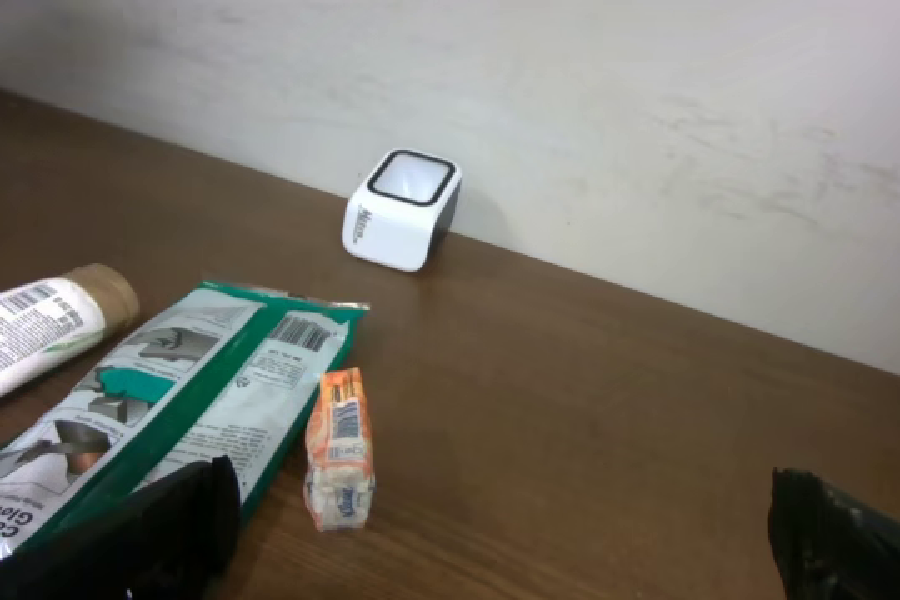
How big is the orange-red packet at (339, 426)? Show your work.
True size: about 8.2 cm
Opposite edges: (339, 372), (339, 527)
Size in the image = 527 - 372 = 155 px
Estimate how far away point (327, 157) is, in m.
0.676
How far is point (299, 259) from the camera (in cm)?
52.7
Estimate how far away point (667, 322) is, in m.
0.574
